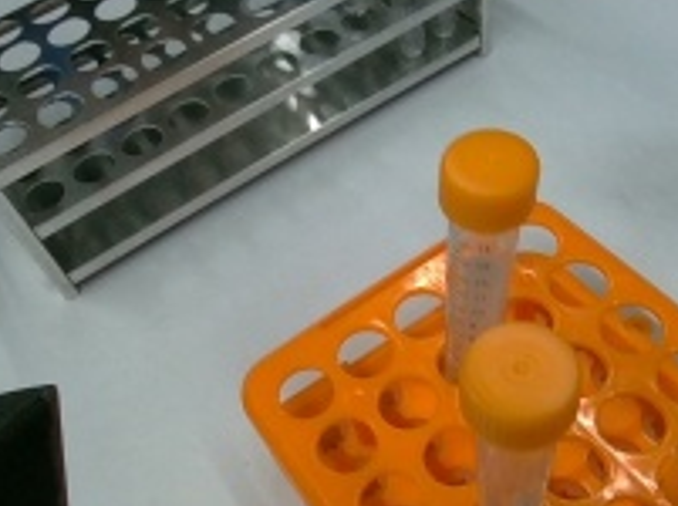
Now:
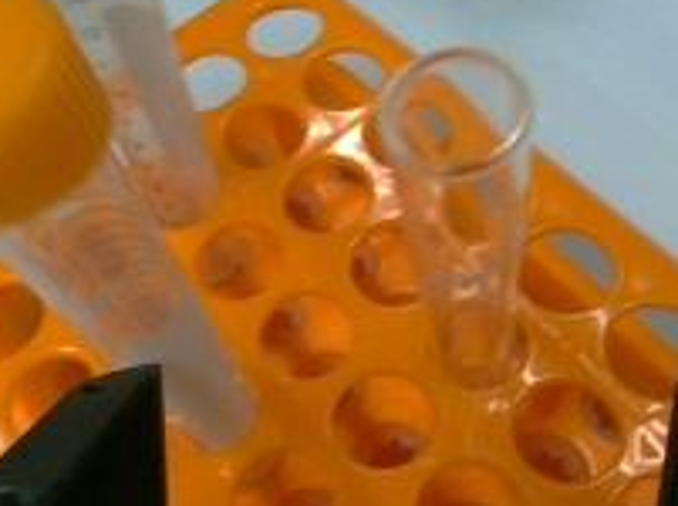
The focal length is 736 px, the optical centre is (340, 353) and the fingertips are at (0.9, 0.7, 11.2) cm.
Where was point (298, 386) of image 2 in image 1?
out of view
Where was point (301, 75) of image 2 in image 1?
[547, 277]
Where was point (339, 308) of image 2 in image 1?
[586, 452]
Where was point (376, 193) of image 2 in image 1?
[609, 373]
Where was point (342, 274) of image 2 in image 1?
[588, 428]
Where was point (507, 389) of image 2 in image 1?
out of view
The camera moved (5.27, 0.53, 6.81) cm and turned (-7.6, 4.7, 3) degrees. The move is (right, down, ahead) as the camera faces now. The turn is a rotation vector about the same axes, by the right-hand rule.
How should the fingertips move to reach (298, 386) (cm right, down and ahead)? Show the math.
Match in image 1: out of view, so can't triangulate
Depth by eye ≈ 13.4 cm
Right of the camera = (x − centre x) × depth / focal length = (298 − 340) × 13.4 / 736 = -0.8 cm
Down from the camera = (y − centre y) × depth / focal length = (386 − 353) × 13.4 / 736 = 0.6 cm
Offset = (right, down, depth) − fingertips = (-0.8, 0.6, 13.4) − (0.9, 0.7, 11.2) = (-1.7, -0.1, 2.2) cm
Between the fingers? no
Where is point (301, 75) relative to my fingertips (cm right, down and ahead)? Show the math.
Match in image 1: (547, 277)
Lens distortion: small
Corrected for the turn = (547, 277) rotated by (7.6, -4.7, -3) degrees = (480, 170)
Parallax in x = 480 − 301 = 179 px
Pixels from centre = 480 − 340 = 140 px
Depth = (focal length × move right − pixels from centre × move ahead) / parallax = (736 × 5.27 − 140 × 6.81) / 179 = (3878.72 − 953.4) / 179 = 2925.32 / 179 = 16.3 cm
Right of the camera = (x − centre x) × depth / focal length = (301 − 340) × 16.3 / 736 = -0.9 cm
Down from the camera = (y − centre y) × depth / focal length = (75 − 353) × 16.3 / 736 = -6.2 cm
Offset = (right, down, depth) − fingertips = (-0.9, -6.2, 16.3) − (0.9, 0.7, 11.2) = (-1.8, -6.9, 5.1) cm
Between the fingers? no
